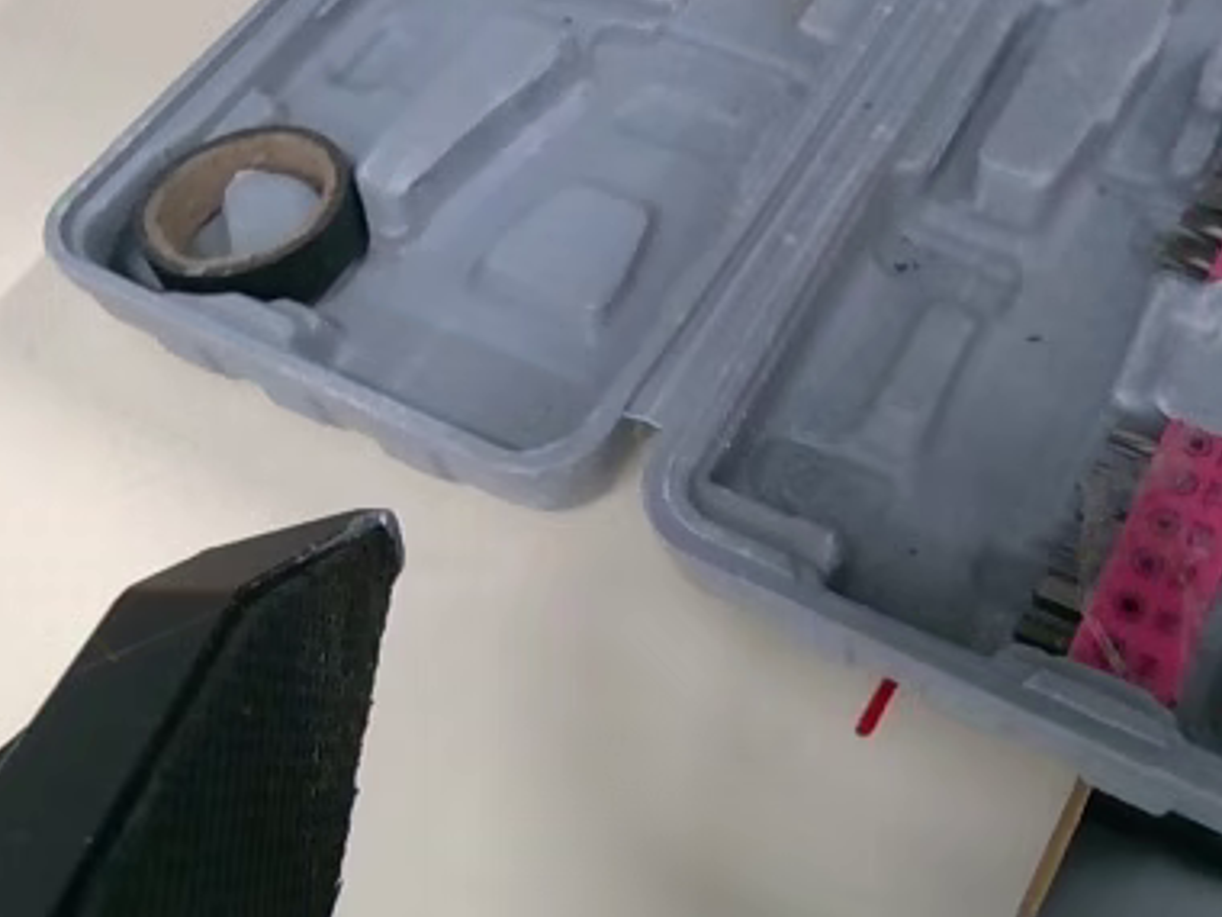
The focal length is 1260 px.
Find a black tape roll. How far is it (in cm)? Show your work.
Location: (297, 271)
Opposite edges: (143, 213), (361, 213)
Apparent span = 361 − 143 = 218 px
Actual span ≈ 4.3 cm
Distance = focal length × actual span ÷ apparent span = 1260 × 4.3 ÷ 218 = 24.9 cm
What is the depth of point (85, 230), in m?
0.238
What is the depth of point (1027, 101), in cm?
24.3
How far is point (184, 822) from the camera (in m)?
0.065
